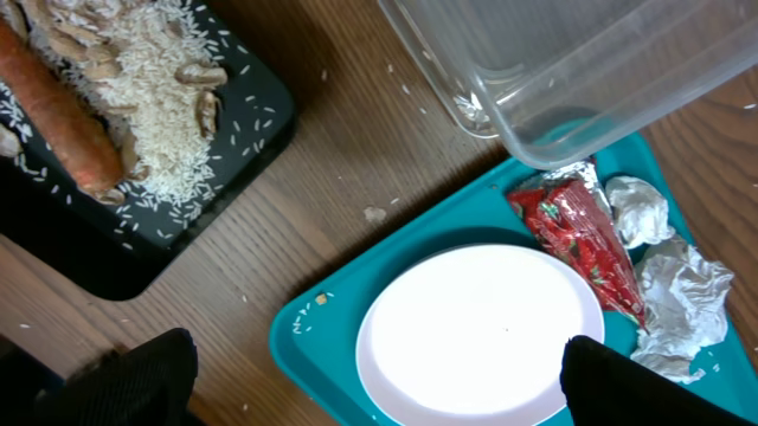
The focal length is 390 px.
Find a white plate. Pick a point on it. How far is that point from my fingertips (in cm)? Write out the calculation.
Where the fingertips would meet: pixel (376, 349), depth ≈ 9.5 cm
White plate: pixel (469, 326), depth ≈ 29.9 cm
Forward = object depth - fingertip depth = 29.9 - 9.5 = 20.4 cm
Right of the fingertips ≈ 7.0 cm
Down from the fingertips ≈ 5.4 cm
Distance = sqrt(forward^2 + right^2 + down^2) = sqrt(20.4^2 + 7.0^2 + 5.4^2) = 22.2 cm
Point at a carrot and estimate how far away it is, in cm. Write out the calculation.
Position in the image: (72, 130)
Edge pixels: (32, 121), (71, 92)
Span in the image = sqrt((71 - 32)^2 + (121 - 92)^2) = 49 px
Real span ≈ 2.6 cm
Depth = focal length * real span / span in the image = 390 * 2.6 / 49 = 20.7 cm
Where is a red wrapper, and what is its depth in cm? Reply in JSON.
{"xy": [561, 214], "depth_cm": 24.1}
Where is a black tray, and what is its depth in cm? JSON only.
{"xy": [62, 230], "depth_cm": 25.5}
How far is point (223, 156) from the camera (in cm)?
25.1
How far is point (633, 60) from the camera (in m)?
0.235
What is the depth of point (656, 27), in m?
0.229
